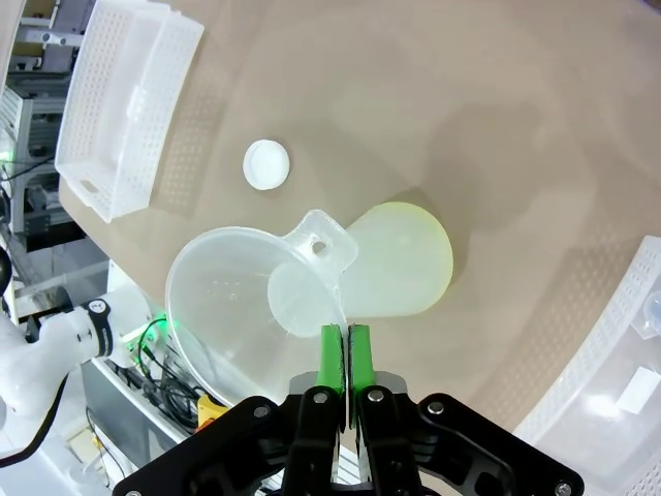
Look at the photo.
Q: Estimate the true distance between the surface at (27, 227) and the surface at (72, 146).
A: 1.17 metres
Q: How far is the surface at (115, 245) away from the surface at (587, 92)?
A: 0.67 metres
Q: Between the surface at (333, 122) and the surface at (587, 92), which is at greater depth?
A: The surface at (333, 122)
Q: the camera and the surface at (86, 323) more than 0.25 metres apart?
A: Yes
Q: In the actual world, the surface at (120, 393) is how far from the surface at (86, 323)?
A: 0.31 metres
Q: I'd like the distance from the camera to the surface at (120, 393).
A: 0.81 metres
